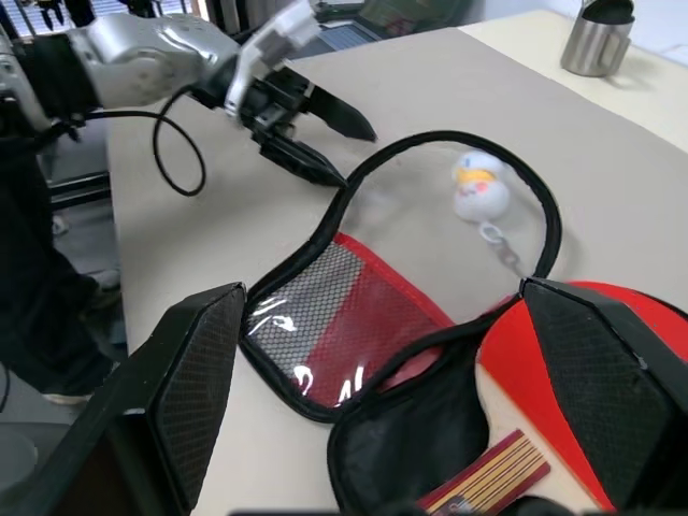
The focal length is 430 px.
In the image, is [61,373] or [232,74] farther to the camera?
[61,373]

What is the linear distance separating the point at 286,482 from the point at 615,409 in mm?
238

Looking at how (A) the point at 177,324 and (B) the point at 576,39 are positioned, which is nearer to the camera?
(A) the point at 177,324

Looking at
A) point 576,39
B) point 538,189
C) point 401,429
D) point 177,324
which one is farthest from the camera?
point 576,39

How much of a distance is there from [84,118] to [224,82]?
112 mm

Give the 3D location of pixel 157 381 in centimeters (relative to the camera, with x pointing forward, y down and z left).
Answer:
(6.1, 1.8, 2.6)

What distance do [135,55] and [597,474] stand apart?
35.8cm

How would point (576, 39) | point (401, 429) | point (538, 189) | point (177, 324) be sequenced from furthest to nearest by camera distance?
point (576, 39) → point (538, 189) → point (401, 429) → point (177, 324)

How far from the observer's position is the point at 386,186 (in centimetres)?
45.0

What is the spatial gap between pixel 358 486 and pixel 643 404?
223 mm

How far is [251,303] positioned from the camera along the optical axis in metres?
0.342

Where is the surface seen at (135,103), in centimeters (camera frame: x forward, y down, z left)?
(33.9, -12.3, 16.1)

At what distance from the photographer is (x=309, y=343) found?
0.322 metres

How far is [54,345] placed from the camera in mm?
810

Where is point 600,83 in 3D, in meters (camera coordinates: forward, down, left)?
(0.627, -0.259, -0.397)

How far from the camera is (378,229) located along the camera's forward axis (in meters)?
0.410

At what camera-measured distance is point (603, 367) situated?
0.072 m

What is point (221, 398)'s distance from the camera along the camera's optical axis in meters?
0.086

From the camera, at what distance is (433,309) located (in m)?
0.340

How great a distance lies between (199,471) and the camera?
0.072 metres

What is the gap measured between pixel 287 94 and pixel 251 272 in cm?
15.8

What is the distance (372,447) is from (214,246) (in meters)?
0.234

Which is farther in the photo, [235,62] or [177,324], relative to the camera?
[235,62]
